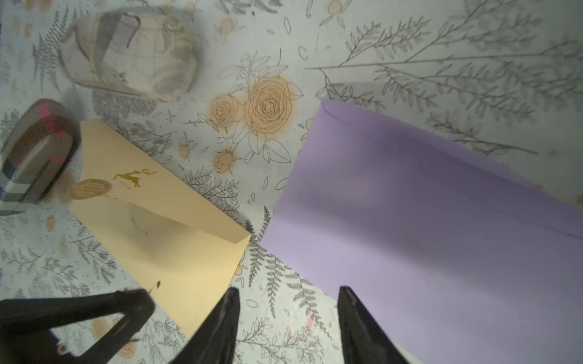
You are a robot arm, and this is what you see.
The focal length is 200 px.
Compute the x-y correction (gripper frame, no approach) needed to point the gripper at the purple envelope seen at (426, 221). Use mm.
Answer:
Right by 81mm, up by 14mm
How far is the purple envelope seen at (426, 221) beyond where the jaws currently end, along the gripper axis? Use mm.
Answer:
37mm
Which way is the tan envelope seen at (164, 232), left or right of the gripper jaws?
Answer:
Left
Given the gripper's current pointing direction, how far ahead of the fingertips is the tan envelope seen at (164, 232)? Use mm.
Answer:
89mm
